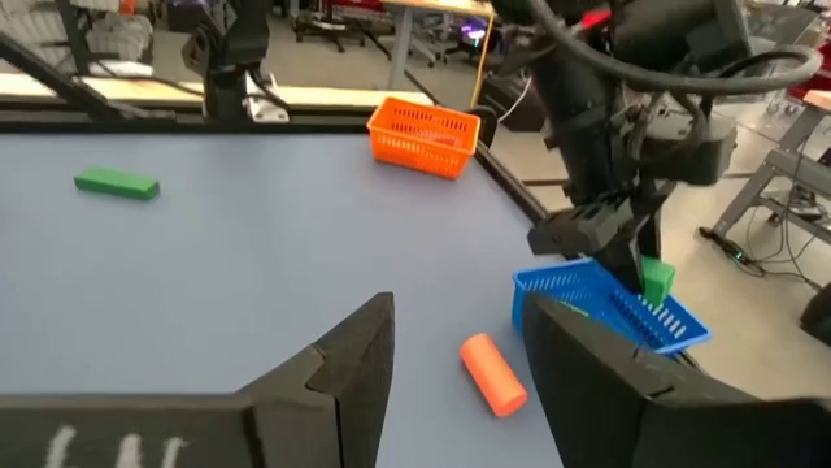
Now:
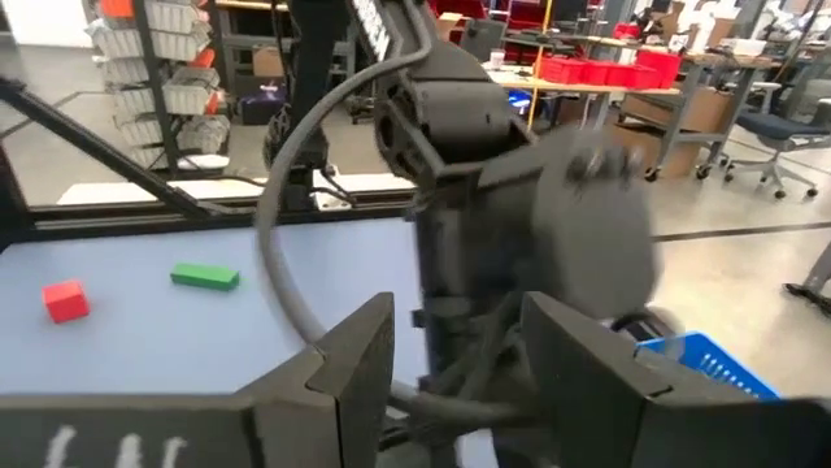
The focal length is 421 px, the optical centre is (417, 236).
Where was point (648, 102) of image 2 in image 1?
hidden
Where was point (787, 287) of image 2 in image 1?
[700, 231]
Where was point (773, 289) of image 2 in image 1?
[688, 231]
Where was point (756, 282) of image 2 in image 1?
[675, 225]
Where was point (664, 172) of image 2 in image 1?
hidden
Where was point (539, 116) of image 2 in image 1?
[493, 50]
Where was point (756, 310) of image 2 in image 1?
[672, 249]
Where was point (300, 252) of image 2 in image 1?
[230, 164]
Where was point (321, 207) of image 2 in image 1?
[254, 117]
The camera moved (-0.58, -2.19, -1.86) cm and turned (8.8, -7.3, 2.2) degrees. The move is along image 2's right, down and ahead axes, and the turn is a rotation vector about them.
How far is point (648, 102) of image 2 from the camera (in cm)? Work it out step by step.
Same point in image 1: hidden, so can't triangulate
Depth ≈ 330.6 cm
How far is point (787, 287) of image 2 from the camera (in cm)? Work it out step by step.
Same point in image 1: (700, 231)
Lens distortion: small
Without the rotation = (700, 231) rotated by (-8.8, 7.3, -2.2) degrees = (790, 286)
Shift in x = 790 - 787 = 3 px, too small to triangulate
Depth ≈ 216.0 cm
